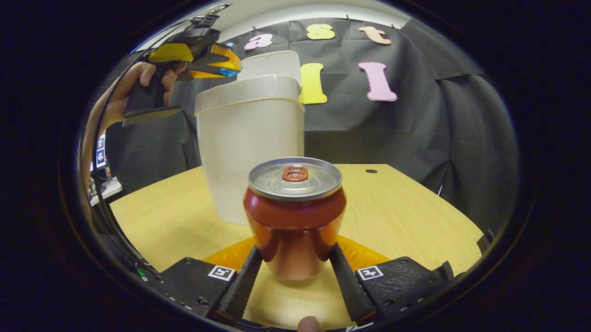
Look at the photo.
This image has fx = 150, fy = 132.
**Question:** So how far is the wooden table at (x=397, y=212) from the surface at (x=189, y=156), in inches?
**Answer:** They're about 50.8in apart.

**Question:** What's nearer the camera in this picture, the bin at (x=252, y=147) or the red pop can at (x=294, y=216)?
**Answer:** I'd say the red pop can.

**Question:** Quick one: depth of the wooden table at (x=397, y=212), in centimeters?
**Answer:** Estimated at 26.9cm.

